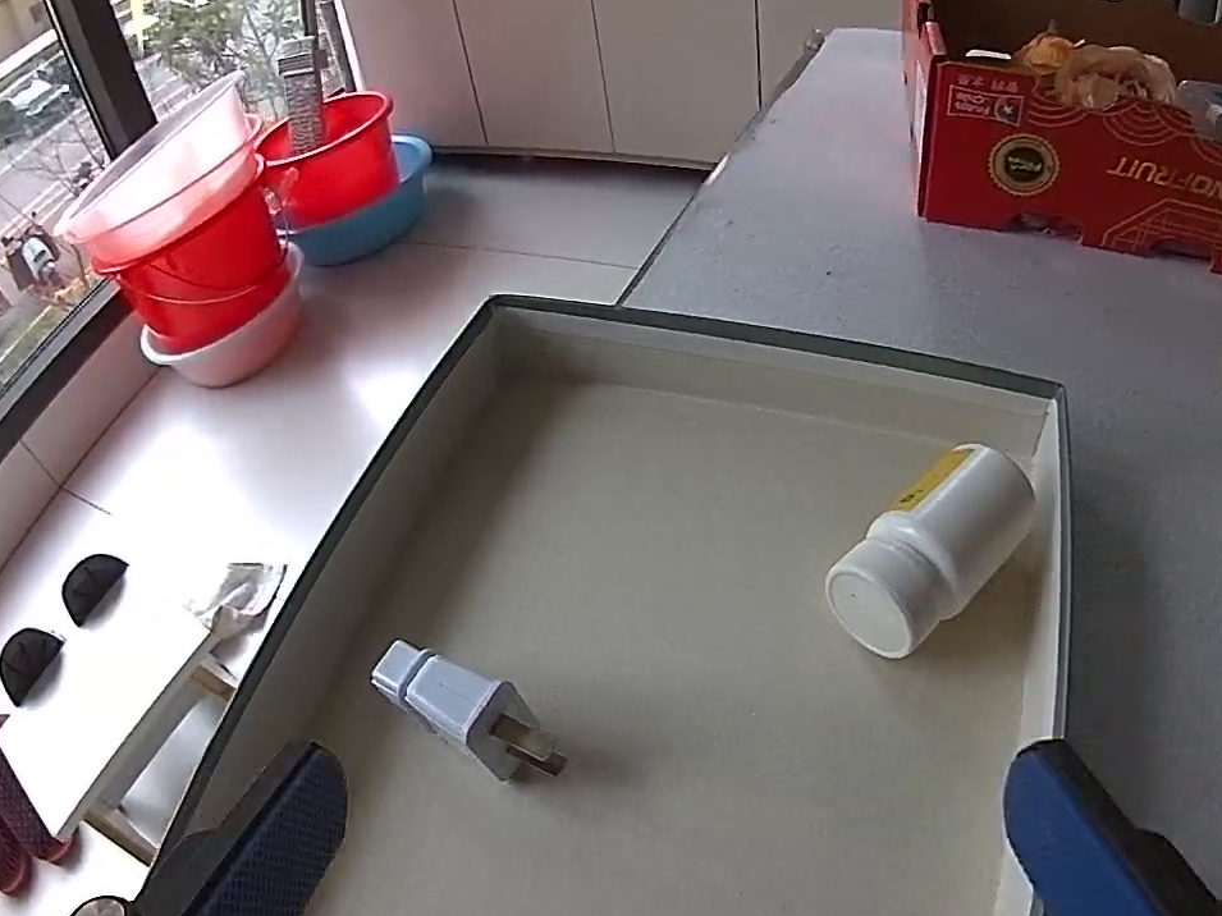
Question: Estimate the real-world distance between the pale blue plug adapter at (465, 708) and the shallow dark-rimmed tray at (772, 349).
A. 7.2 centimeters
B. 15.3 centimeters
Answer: B

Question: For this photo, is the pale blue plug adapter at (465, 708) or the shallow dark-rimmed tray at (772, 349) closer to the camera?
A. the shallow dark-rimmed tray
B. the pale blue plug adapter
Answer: B

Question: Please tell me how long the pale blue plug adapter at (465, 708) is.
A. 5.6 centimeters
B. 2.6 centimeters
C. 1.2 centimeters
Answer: A

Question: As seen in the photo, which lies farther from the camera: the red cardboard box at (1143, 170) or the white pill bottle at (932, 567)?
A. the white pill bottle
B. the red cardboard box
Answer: B

